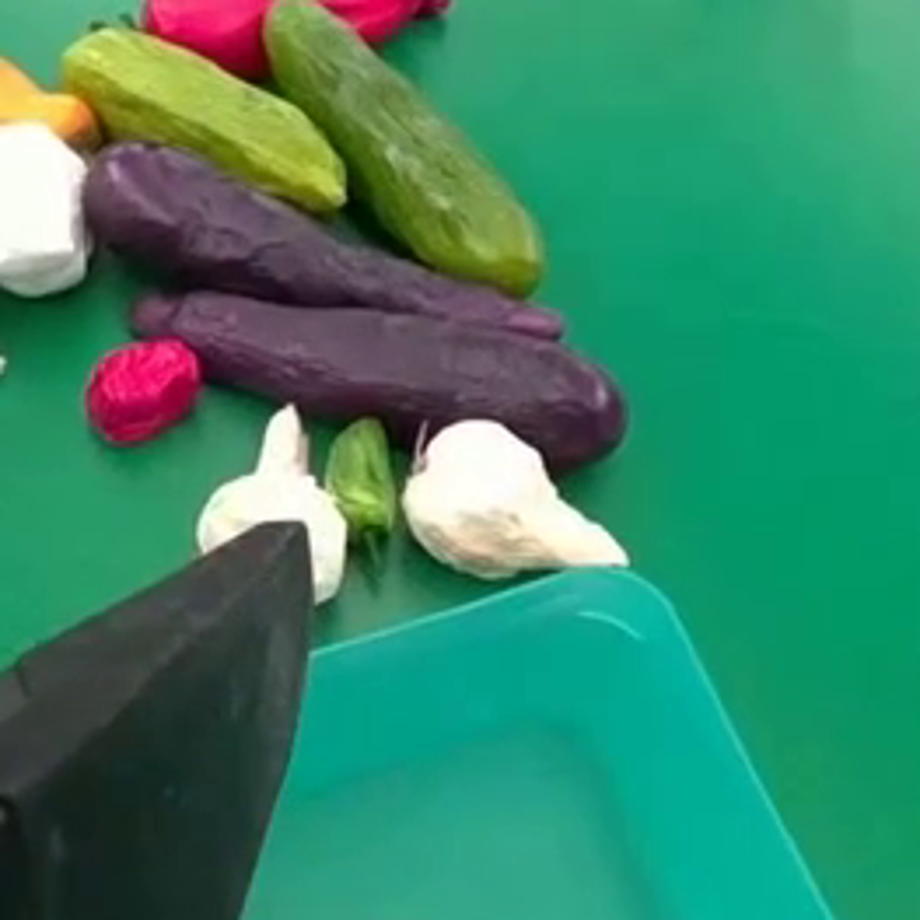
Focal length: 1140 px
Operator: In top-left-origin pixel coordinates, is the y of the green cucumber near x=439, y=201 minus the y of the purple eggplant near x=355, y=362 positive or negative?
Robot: negative
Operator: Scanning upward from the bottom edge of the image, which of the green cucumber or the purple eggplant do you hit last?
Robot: the green cucumber
